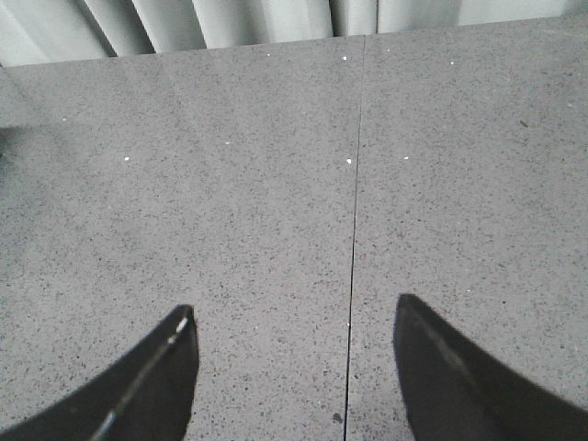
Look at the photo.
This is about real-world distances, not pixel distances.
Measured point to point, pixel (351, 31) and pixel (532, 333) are 44.8 cm apart.
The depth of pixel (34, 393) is 38.1 cm.
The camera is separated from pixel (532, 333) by 33.9 cm.
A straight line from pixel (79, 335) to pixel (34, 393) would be 5.5 cm long.
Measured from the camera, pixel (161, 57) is 66.9 cm away.
